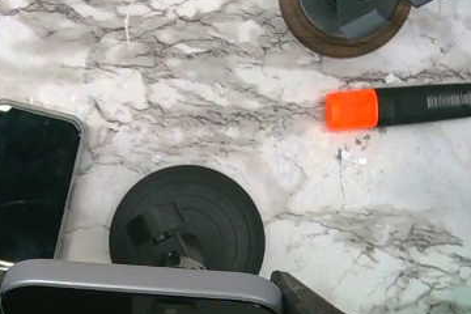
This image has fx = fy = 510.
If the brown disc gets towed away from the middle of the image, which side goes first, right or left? right
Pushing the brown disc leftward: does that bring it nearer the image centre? yes
